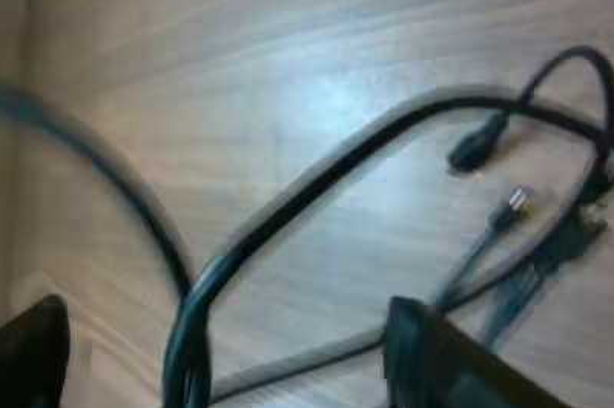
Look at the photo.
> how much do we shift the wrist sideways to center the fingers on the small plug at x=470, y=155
Right 15.5 cm.
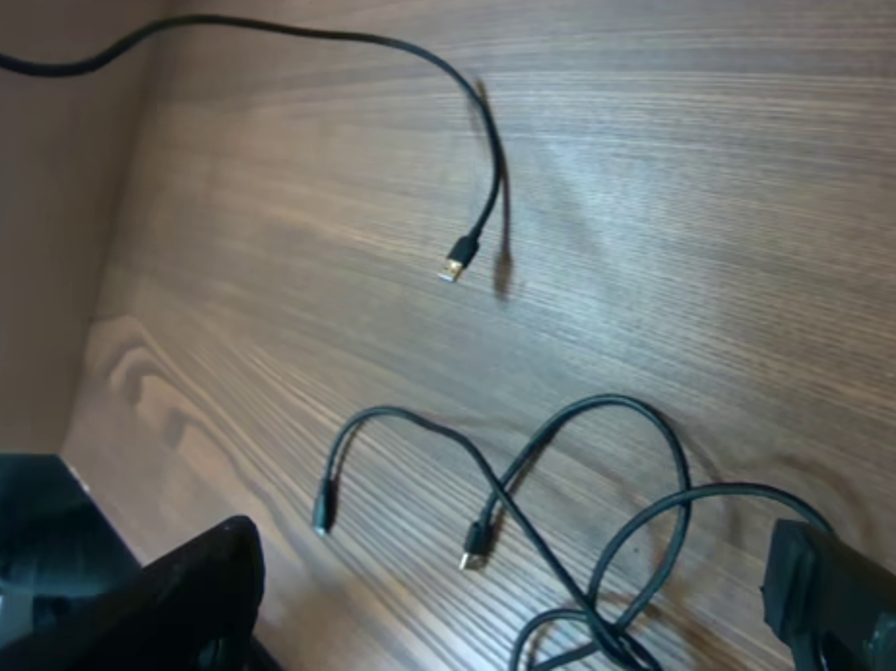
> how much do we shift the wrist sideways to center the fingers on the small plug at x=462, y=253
Left 4.4 cm.
